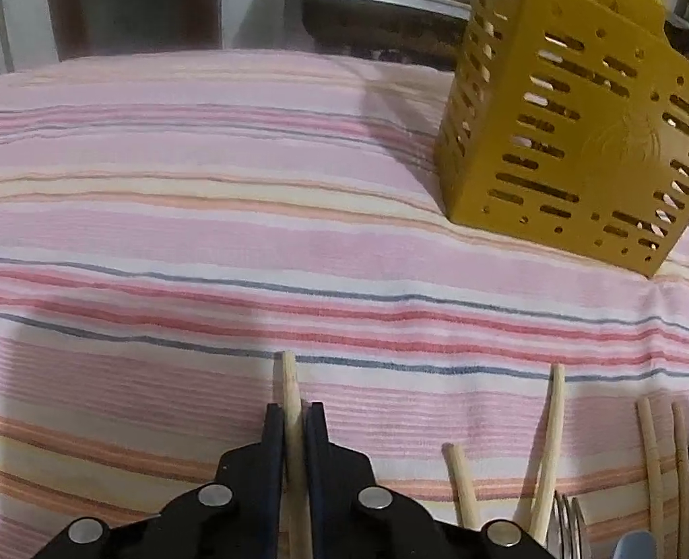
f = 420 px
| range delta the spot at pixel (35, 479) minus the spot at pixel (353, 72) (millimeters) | -216 |
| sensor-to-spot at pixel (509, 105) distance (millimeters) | 158 |
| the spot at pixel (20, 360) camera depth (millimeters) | 114 |
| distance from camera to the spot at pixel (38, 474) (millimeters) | 92 |
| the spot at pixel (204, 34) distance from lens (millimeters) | 1231 |
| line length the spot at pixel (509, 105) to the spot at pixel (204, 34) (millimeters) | 1446 |
